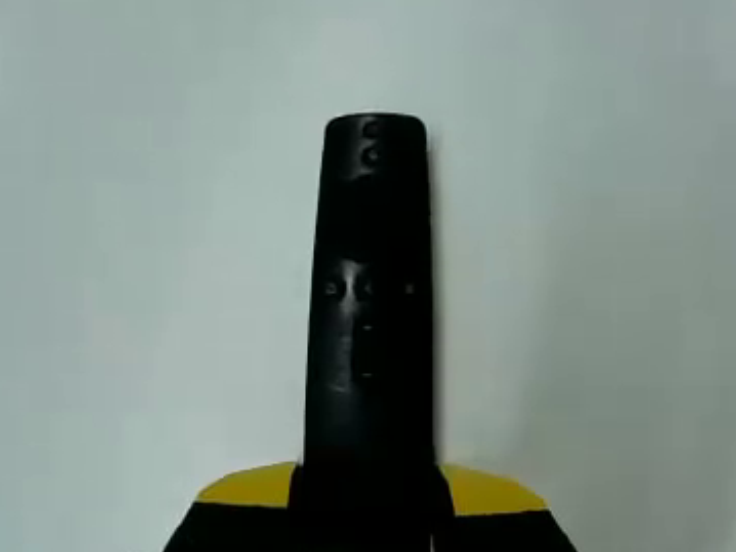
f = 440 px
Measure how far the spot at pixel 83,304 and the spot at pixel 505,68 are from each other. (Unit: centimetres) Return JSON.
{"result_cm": 21}

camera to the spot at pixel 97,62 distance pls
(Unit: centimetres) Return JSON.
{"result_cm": 20}

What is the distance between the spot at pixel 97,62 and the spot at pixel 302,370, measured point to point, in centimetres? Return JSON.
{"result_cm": 22}

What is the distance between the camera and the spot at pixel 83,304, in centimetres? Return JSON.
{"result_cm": 15}

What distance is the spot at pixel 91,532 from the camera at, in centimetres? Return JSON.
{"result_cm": 12}

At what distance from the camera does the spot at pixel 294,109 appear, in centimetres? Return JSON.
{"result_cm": 17}

